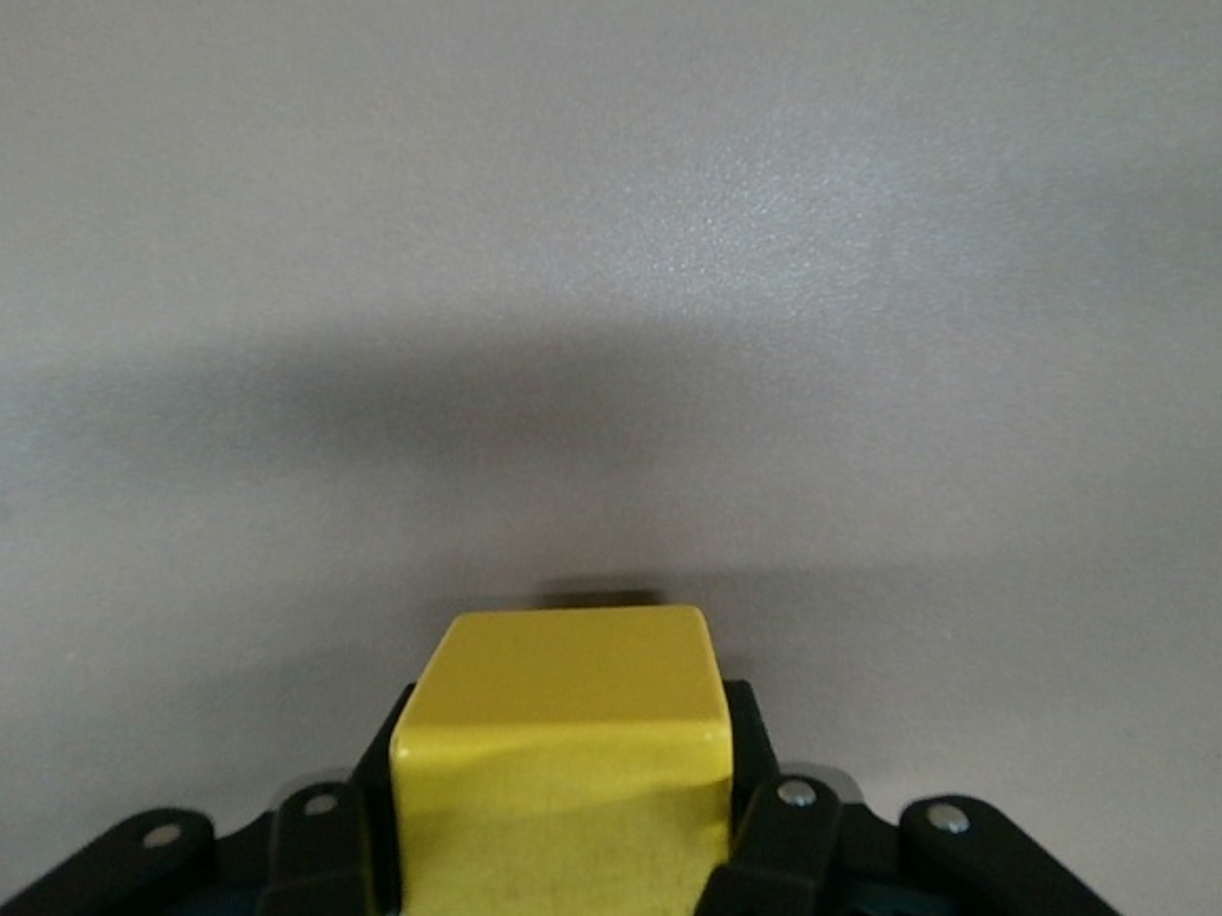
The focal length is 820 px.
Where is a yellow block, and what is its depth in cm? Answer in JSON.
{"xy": [564, 769], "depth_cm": 11.4}
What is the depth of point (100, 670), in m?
0.174
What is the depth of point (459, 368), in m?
0.167
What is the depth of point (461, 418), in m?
0.168
